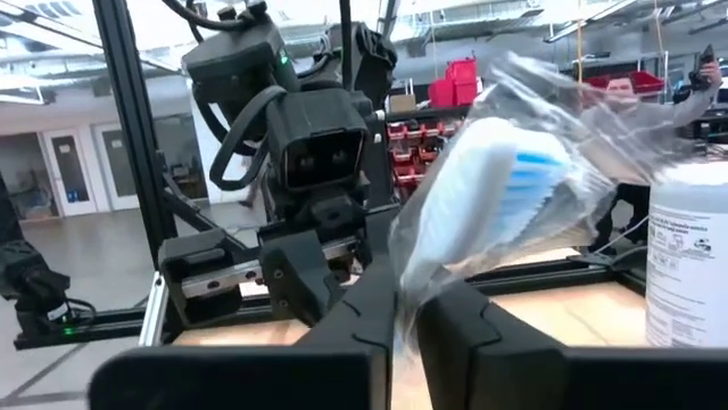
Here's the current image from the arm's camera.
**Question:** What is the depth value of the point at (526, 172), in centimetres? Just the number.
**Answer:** 7.9

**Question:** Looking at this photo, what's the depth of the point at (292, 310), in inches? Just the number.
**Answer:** 8.0

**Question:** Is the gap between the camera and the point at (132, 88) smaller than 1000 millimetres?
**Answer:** yes

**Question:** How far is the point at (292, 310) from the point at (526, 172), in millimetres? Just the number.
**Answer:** 158

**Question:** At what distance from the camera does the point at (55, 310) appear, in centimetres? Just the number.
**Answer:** 61.8

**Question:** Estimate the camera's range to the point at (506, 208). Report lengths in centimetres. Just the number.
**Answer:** 8.1

